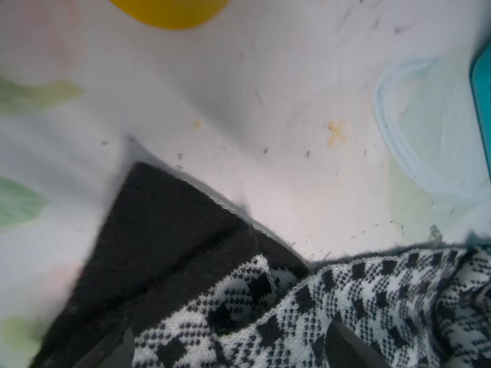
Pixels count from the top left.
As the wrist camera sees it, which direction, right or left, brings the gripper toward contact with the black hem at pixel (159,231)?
left
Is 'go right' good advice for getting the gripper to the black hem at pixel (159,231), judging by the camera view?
no
